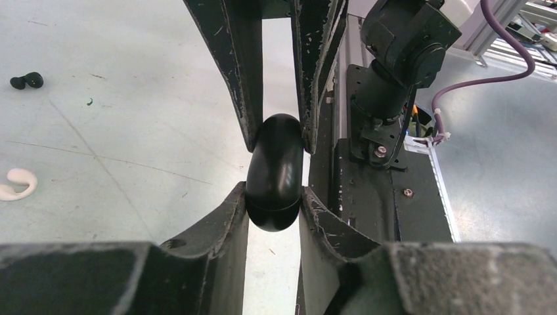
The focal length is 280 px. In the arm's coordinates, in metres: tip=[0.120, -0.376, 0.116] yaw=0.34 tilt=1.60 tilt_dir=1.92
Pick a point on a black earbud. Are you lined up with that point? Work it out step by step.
Black earbud: at (31, 78)
Going straight down, the gripper lands at: (275, 191)
Gap right in the picture ≈ -0.249 m
Gap up in the picture ≈ 0.175 m
Picture right, in the arm's axes = (cos(yaw), sin(yaw)) = (cos(0.34), sin(0.34)) = (0.943, 0.333)
Picture up, in the arm's axes = (-sin(yaw), cos(yaw)) = (-0.333, 0.943)
Move = gap right × picture right + gap up × picture up = -0.249 × (0.943, 0.333) + 0.175 × (-0.333, 0.943) = (-0.293, 0.082) m
New position = tip + move = (0.120, -0.376) + (-0.293, 0.082) = (-0.173, -0.294) m
Distance to move = √((-0.293)² + 0.082²) = 0.304 m
Lined up (within 0.02 m)? 0.304 ≥ 0.02, so no
